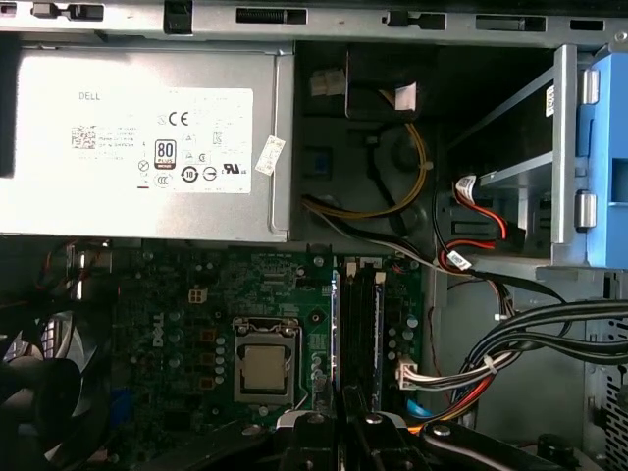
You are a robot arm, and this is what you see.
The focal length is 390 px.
Was the camera aimed too far left to have the grey power supply box at pixel (140, 139) centred?
a) yes b) no
b
For the shortest reach from an image edge to the grey power supply box at pixel (140, 139), should the arm enter from the right or left edge?
a) left b) right
a
